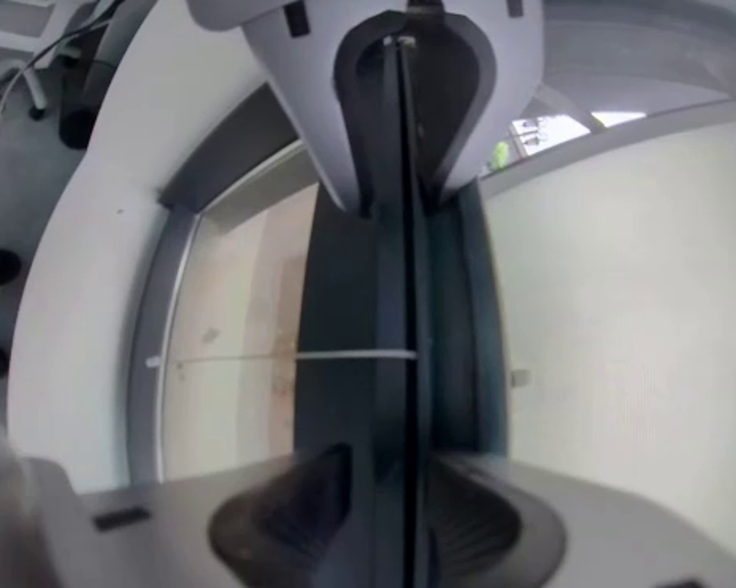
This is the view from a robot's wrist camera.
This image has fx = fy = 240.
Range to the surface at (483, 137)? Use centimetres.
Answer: ~9.3 centimetres.
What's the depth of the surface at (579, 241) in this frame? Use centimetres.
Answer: ~31.9 centimetres.
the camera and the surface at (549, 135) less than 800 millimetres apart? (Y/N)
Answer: Y.
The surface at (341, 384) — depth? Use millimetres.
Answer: ~125 millimetres.
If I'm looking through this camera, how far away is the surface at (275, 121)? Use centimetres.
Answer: ~40.5 centimetres.
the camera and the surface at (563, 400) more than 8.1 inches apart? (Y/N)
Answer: Y.
